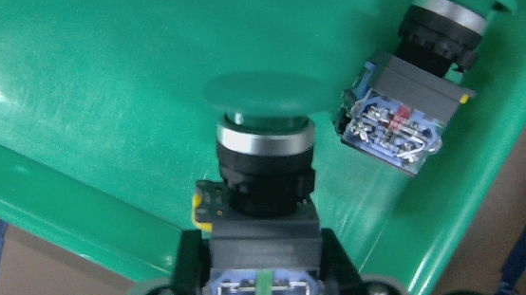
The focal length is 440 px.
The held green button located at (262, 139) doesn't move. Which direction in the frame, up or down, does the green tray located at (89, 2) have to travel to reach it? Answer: down
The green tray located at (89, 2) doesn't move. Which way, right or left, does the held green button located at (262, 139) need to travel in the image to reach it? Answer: left
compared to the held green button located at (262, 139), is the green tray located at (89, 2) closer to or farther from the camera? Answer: farther
